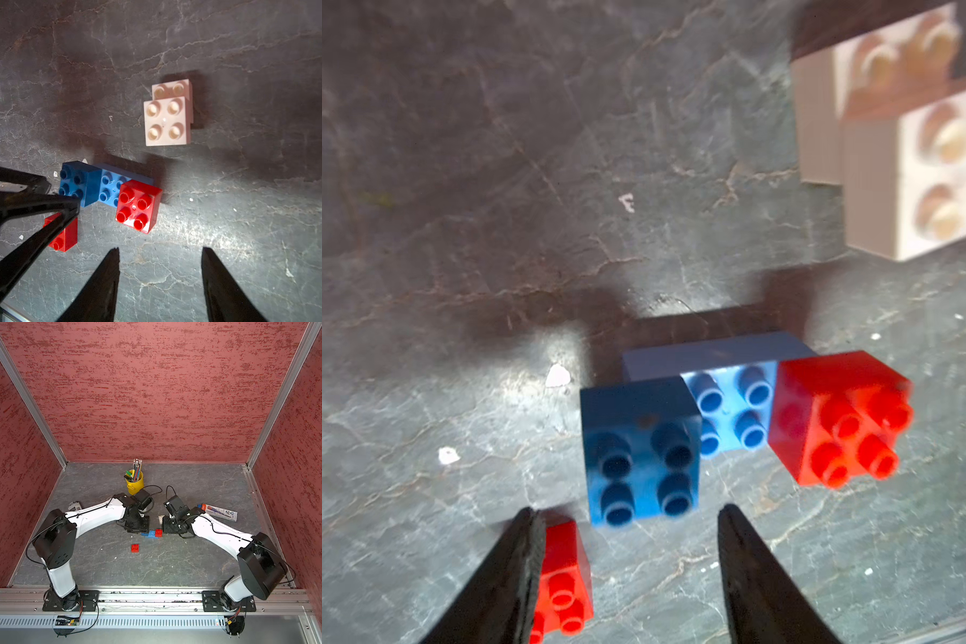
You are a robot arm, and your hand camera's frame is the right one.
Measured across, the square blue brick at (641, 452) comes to 3.0 centimeters.
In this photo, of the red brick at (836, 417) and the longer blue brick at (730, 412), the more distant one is the longer blue brick.
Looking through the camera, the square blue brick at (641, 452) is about 9.4 centimeters away.
